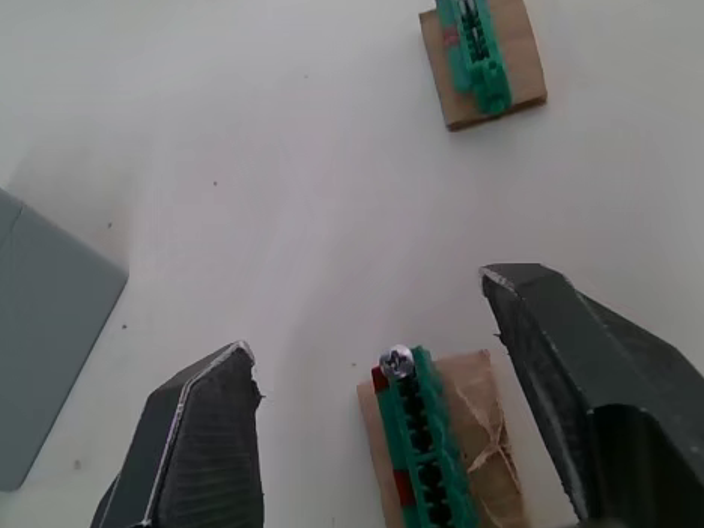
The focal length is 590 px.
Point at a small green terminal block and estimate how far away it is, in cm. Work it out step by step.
Pixel: (440, 515)
Endpoints: (393, 466), (457, 450)
Apparent size = sqrt((457 - 393)**2 + (466 - 450)**2) = 66 px
True size ~ 1.2 cm
Depth = focal length * true size / apparent size = 590 * 1.2 / 66 = 10.7 cm
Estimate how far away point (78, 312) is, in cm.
16.3
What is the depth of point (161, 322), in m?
0.16
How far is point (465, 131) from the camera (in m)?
0.14
